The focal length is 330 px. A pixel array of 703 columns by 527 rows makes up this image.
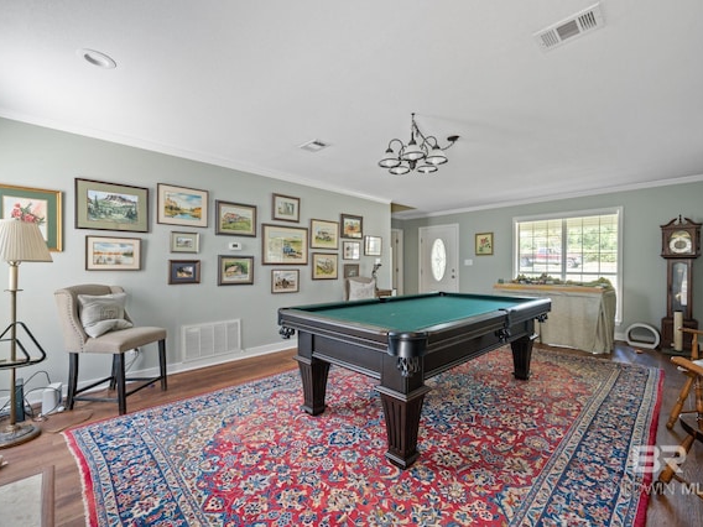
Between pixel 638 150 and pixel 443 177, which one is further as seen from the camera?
pixel 443 177

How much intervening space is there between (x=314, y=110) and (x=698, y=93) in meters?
2.83

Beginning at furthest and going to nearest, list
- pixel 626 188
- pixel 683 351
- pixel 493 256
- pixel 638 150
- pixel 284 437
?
pixel 493 256
pixel 626 188
pixel 683 351
pixel 638 150
pixel 284 437

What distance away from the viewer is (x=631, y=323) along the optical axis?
4.91 metres

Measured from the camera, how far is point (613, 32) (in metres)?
1.71

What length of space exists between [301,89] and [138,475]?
8.54 feet

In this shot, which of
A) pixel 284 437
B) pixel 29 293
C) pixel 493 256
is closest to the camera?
pixel 284 437

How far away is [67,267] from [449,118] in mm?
3664

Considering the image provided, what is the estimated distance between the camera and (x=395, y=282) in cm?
810

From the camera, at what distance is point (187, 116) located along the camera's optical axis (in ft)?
9.33

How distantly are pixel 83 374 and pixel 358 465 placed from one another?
2.80 metres

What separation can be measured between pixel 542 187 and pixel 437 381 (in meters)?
3.79

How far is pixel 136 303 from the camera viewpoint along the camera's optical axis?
3395 millimetres

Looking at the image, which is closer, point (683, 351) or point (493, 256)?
point (683, 351)

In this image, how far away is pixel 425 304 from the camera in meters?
3.09

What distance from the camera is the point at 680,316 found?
13.6 ft

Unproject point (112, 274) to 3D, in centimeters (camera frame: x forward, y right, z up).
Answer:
(326, -234, -10)

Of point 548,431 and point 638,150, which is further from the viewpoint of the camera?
point 638,150

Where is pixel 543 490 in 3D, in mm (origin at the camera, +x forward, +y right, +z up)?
(1622, 976, -1149)

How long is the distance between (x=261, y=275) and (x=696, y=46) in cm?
430

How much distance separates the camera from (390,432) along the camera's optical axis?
1888 mm

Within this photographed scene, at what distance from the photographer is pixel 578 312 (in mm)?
4387

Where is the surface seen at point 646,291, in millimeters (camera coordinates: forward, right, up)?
(4771, 4441, -417)
